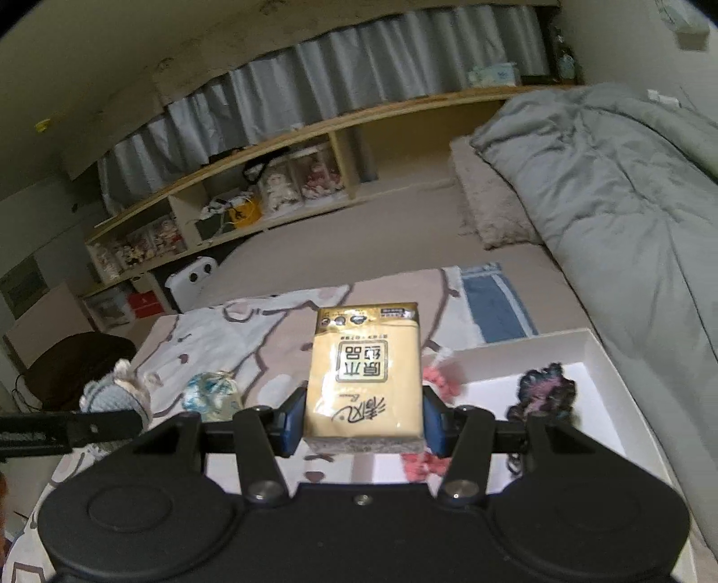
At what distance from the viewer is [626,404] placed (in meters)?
0.243

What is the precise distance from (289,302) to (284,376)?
209 millimetres

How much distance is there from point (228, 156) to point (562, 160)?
1043 mm

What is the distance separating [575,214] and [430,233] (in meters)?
0.394

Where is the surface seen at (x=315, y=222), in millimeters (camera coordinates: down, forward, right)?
(-292, 1061, -168)

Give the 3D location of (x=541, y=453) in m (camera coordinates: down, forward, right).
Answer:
(0.032, 0.063, 0.039)

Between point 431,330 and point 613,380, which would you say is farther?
point 431,330

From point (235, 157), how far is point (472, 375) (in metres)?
1.057

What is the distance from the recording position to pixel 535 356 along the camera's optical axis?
35.4cm

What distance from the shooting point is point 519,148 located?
590mm

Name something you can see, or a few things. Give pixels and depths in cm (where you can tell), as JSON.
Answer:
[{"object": "yellow tissue pack", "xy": [366, 372], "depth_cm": 13.6}, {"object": "pouch", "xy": [115, 397]}, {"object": "white box", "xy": [597, 354], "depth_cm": 30.8}]

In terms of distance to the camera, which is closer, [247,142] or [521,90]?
[521,90]

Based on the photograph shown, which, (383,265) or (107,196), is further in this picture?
(107,196)

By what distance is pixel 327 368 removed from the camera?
140mm

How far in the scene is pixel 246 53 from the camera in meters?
1.010

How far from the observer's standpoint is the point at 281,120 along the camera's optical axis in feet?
3.975

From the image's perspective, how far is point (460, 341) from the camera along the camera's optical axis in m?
0.433

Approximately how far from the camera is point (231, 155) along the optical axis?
3.320ft
